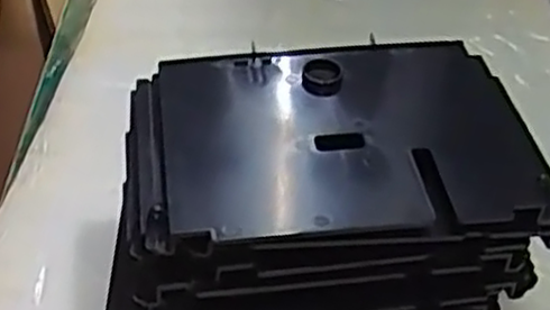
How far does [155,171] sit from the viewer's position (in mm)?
367

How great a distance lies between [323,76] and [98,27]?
31.8 cm

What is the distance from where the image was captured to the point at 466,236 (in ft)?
1.17

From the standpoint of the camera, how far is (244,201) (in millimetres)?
346

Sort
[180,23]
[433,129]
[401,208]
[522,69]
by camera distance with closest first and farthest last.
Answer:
[401,208]
[433,129]
[522,69]
[180,23]

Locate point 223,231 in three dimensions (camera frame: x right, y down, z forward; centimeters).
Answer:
(-2.1, 3.2, 33.5)

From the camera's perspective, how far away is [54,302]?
46.6cm

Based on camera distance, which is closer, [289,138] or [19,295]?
[289,138]

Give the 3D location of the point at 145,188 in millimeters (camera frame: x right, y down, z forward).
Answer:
(-58, 15, 365)

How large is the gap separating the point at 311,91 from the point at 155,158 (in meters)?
0.09

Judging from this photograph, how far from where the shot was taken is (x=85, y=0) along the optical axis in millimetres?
725

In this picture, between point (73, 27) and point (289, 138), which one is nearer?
point (289, 138)

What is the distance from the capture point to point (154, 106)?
40.3 cm

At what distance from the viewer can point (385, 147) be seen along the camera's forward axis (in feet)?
1.24

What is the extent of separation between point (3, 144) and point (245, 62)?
16.77 inches

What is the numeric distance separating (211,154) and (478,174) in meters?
0.12

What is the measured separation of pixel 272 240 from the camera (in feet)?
1.09

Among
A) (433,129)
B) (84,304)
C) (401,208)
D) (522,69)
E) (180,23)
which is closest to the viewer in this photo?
(401,208)

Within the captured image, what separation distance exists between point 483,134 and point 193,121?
14.2 cm

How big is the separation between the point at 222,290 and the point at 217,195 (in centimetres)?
4.2

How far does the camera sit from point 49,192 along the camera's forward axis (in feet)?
1.74

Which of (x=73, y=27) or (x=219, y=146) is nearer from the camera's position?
(x=219, y=146)

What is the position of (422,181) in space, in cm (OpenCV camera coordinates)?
(6.6, 1.2, 36.3)
